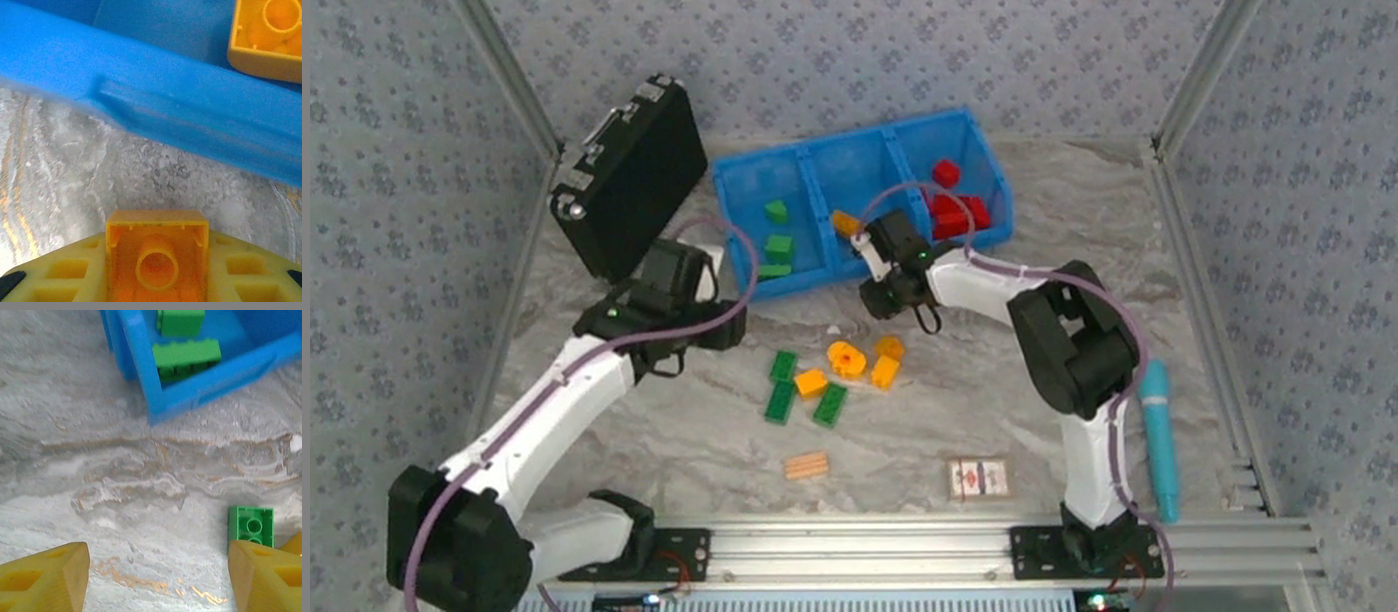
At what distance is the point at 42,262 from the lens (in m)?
0.068

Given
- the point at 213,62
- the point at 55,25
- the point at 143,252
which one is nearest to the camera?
the point at 55,25

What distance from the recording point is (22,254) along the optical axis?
102 mm

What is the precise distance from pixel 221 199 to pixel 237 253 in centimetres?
3.3

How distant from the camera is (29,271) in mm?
65

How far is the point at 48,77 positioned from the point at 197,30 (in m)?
0.076

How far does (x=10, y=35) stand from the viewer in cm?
4.7

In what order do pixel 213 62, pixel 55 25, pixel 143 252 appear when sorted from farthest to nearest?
1. pixel 213 62
2. pixel 143 252
3. pixel 55 25

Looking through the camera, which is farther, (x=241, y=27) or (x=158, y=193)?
(x=158, y=193)

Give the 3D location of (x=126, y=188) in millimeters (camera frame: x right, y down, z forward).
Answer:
(-10, 16, 102)

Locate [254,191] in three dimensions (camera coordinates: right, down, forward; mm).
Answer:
(44, 17, 102)

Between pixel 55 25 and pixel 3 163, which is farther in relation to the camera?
pixel 3 163

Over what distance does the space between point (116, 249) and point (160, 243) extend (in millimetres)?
16

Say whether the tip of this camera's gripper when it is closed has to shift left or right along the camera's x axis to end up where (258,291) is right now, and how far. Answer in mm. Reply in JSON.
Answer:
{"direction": "right", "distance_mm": 23}

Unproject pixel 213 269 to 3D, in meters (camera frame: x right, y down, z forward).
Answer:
(0.017, 0.032, 0.066)

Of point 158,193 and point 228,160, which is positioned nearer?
point 228,160

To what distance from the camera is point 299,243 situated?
10.1 cm

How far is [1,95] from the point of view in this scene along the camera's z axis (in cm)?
10.4

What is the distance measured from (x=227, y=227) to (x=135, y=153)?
4.9cm

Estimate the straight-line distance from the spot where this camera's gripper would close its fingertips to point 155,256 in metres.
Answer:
0.018

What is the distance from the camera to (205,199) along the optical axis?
4.02 inches

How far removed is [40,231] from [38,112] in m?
0.050

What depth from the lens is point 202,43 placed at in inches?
4.00

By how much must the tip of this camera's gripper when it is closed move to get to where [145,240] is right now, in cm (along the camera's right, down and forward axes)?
(-0.4, -0.8, -1.8)

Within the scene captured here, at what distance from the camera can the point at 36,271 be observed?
0.209ft

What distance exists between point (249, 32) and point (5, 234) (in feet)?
0.401
